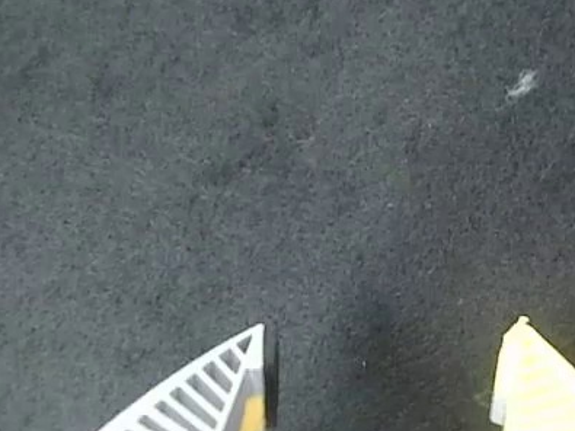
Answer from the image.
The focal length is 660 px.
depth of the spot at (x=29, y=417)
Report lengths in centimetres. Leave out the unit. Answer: 16.0
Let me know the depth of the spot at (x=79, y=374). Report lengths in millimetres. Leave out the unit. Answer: 159
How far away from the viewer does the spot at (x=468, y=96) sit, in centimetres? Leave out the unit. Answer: 15.6
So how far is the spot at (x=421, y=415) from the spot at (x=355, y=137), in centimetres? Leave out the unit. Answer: 6.6
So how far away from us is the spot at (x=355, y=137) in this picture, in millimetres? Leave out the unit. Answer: 158
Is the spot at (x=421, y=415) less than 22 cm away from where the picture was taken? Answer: yes
